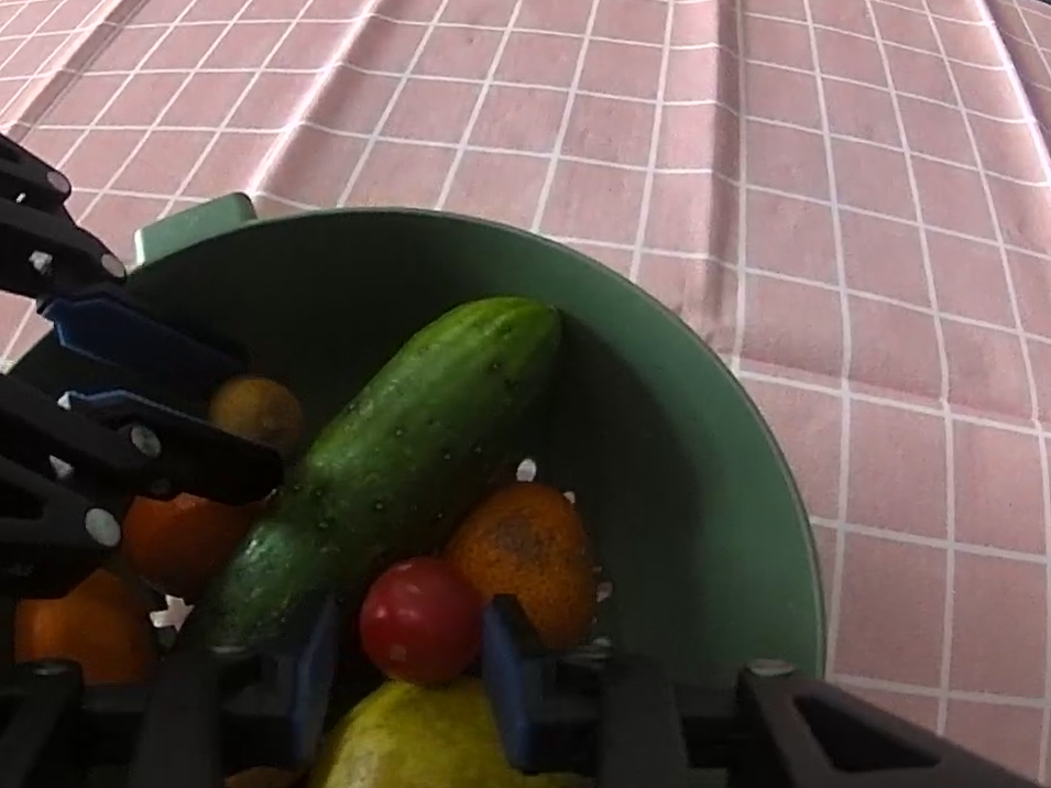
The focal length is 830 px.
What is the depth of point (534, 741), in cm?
9.0
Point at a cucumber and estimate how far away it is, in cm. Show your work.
Pixel: (402, 462)
Edges: (321, 431), (449, 533)
Size in the image = √((449 - 321)² + (533 - 431)²) = 164 px
True size ≈ 3.5 cm
Distance = focal length × true size / size in the image = 830 × 3.5 / 164 = 17.7 cm
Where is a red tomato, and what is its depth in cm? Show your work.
Pixel: (420, 616)
Edges: (420, 558), (420, 683)
Size in the image = 683 - 558 = 125 px
True size ≈ 2.5 cm
Distance = focal length × true size / size in the image = 830 × 2.5 / 125 = 16.6 cm
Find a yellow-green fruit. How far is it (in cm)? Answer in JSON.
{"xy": [414, 751], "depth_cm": 14.2}
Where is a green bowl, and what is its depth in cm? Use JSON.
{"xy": [689, 502], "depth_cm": 17.1}
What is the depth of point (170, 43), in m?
0.389
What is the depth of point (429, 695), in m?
0.153
